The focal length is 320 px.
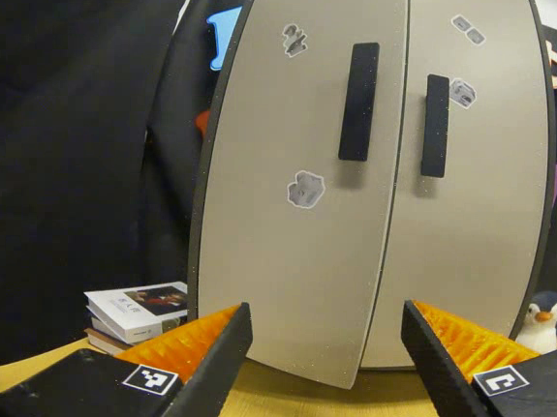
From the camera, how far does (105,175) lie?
663 mm

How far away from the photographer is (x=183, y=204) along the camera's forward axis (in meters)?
0.83

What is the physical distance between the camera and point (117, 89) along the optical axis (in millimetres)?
625

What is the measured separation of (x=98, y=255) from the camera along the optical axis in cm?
67.6

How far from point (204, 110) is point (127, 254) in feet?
1.55

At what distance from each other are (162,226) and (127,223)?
0.12m

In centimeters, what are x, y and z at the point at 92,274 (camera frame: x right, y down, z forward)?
(-46.5, 19.5, 65.8)

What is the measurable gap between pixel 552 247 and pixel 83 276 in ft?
4.06

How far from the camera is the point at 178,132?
2.560ft

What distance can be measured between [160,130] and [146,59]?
22.0 cm

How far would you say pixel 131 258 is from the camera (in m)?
0.78

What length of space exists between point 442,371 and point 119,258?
81.6 centimetres

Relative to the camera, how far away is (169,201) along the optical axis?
840mm

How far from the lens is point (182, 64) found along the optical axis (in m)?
0.73

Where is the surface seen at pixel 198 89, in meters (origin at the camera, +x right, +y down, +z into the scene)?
(-0.218, -0.334, 0.734)

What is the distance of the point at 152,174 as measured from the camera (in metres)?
0.82

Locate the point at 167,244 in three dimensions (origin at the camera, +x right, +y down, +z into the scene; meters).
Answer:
(-0.323, 0.122, 0.862)
